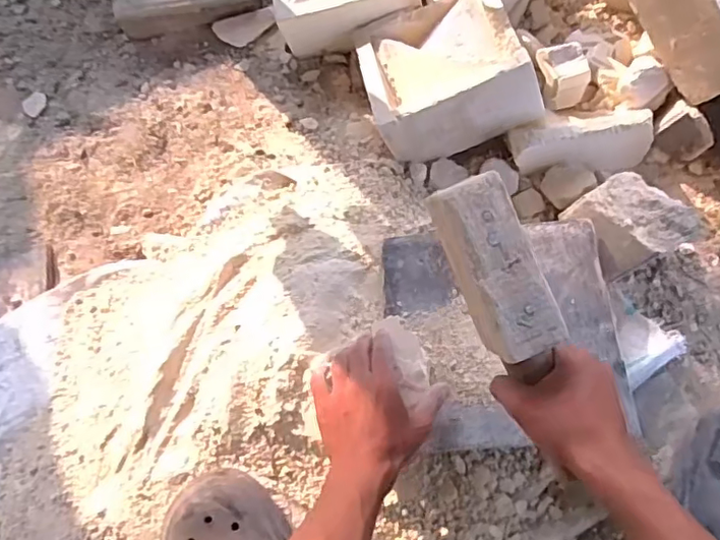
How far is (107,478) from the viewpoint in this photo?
0.642m

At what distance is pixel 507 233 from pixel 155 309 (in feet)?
1.502

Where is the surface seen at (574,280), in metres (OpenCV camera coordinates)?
(0.233, 0.011, 0.631)

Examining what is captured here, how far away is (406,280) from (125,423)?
0.339 metres

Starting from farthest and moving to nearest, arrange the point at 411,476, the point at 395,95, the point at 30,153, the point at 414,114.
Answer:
the point at 30,153
the point at 395,95
the point at 414,114
the point at 411,476

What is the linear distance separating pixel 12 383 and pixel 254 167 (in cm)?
38.5

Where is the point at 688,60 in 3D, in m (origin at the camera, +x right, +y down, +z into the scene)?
(0.401, -0.256, 0.692)

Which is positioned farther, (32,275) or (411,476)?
(32,275)

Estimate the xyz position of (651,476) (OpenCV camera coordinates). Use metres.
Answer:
(0.194, 0.137, 0.383)

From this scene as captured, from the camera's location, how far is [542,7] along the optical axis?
34.03 inches

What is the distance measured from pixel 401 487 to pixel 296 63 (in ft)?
1.963

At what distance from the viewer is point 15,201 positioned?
2.795 feet

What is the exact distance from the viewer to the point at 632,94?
730mm

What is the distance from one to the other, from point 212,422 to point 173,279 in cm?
19.2

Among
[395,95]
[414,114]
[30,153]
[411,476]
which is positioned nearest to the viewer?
[411,476]

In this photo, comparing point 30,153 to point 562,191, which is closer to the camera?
point 562,191

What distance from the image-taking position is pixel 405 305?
65.6cm

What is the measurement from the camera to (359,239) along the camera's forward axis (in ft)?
2.310

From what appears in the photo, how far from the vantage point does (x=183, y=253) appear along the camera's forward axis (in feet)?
2.478

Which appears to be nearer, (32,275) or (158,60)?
(32,275)

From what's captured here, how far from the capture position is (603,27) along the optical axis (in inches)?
33.84

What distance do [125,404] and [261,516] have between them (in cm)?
20.8

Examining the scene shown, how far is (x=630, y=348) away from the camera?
65.8 cm
